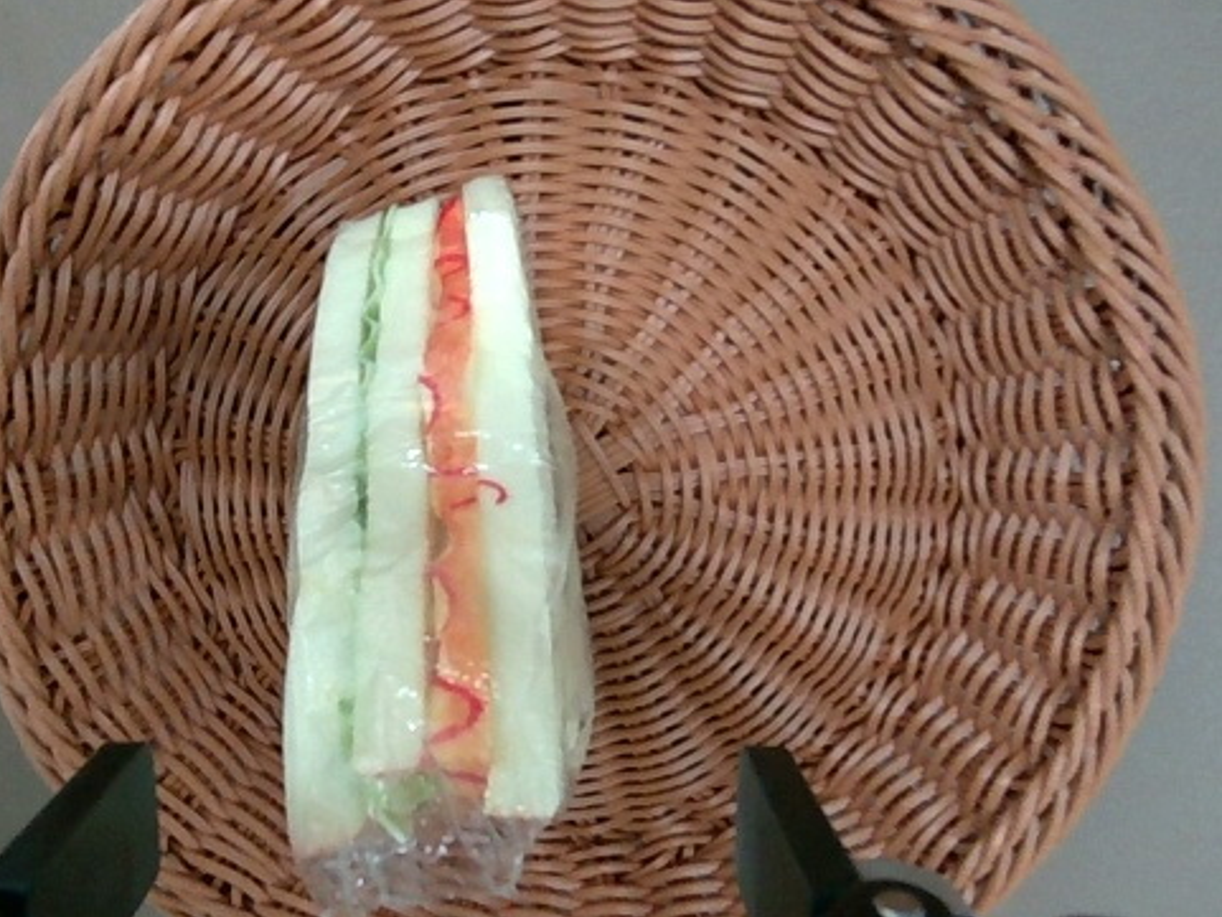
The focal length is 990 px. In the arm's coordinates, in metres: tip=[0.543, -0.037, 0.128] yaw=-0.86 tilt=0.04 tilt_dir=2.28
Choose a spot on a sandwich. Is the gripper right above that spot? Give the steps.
Sandwich: pixel (433, 560)
Going straight down, the gripper lands at: (456, 751)
Gap right in the picture ≈ -0.006 m
Gap up in the picture ≈ 0.027 m
Picture right, in the arm's axes = (cos(yaw), sin(yaw)) = (cos(-0.86), sin(-0.86)) = (0.652, -0.758)
Picture up, in the arm's axes = (-sin(yaw), cos(yaw)) = (0.758, 0.652)
Move = gap right × picture right + gap up × picture up = -0.006 × (0.652, -0.758) + 0.027 × (0.758, 0.652) = (0.017, 0.022) m
Goal = tip + move = (0.543, -0.037) + (0.017, 0.022) = (0.560, -0.015) m
Length of the move = √(0.017² + 0.022²) = 0.028 m
Lined up (within 0.02 m)? 0.028 ≥ 0.02, so no
